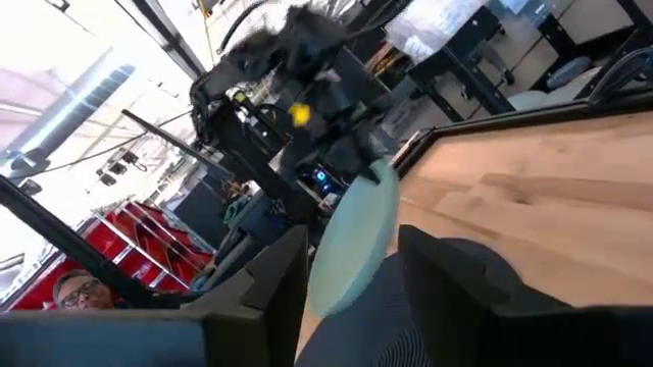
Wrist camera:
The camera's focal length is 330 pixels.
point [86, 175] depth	147 inches
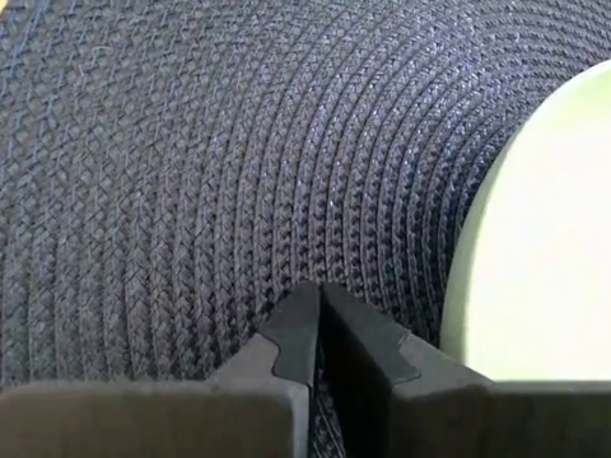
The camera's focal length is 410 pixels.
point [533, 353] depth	5 inches
